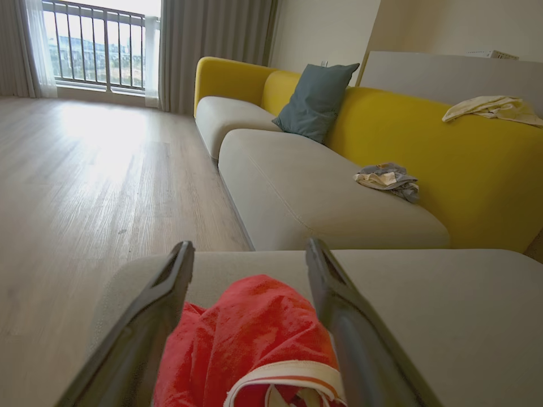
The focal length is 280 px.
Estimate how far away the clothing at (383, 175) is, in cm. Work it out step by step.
Real size: about 18.3 cm
Edge pixels: (362, 168), (418, 188)
Apparent size = sqrt((418 - 362)^2 + (188 - 168)^2) = 59 px
Distance = focal length * real size / apparent size = 280 * 18.3 / 59 = 86.8 cm
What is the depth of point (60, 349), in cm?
67.1
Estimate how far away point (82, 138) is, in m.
1.955
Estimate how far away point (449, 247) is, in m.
0.840
